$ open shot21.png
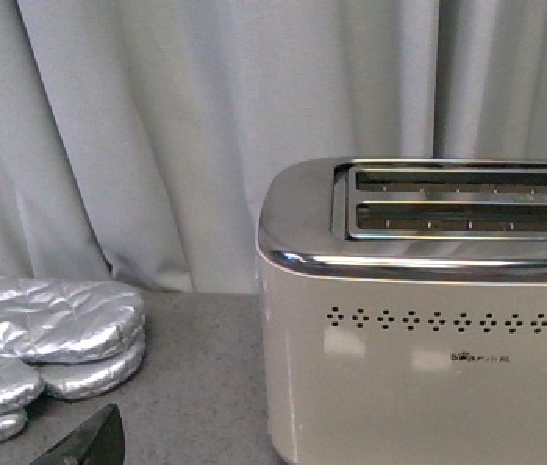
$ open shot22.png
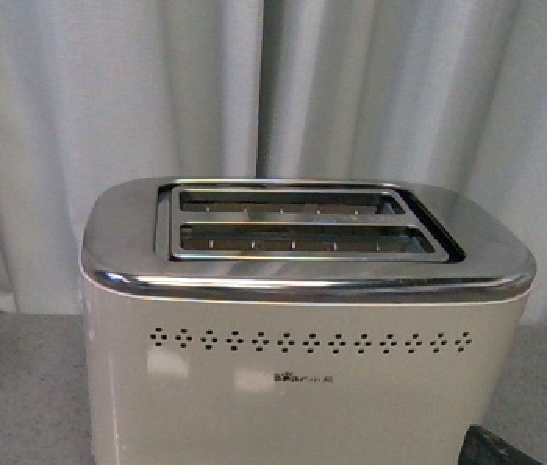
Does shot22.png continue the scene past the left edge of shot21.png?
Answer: no
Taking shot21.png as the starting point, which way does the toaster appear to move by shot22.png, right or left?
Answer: left
